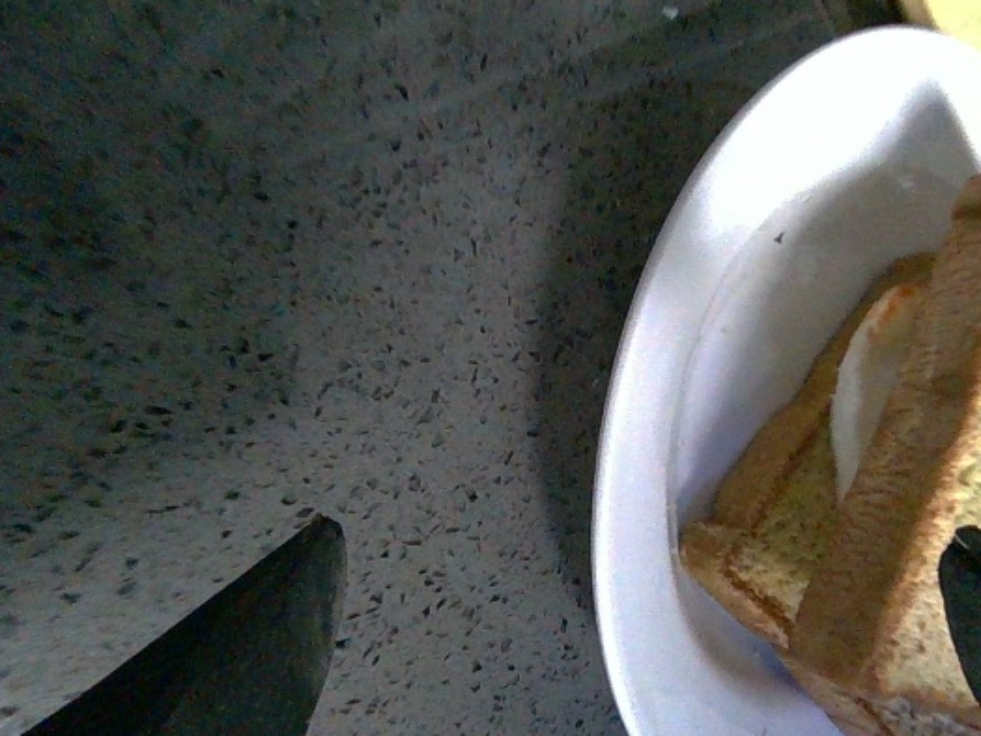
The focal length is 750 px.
(1) What is the depth gap between the gripper fingertips and the plate located at <632, 492>, along the approach direction only? No need to be exact. Use a full sentence.
Solution: Looking down the gripper's axis, the fingertips are behind the plate located at <632, 492> by 3 cm.
